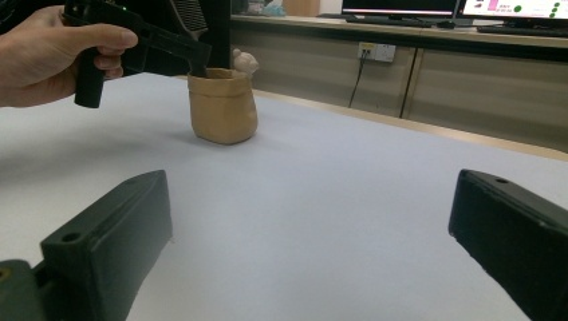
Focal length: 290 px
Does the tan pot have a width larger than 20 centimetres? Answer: No.
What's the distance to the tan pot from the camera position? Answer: 33.0 centimetres.
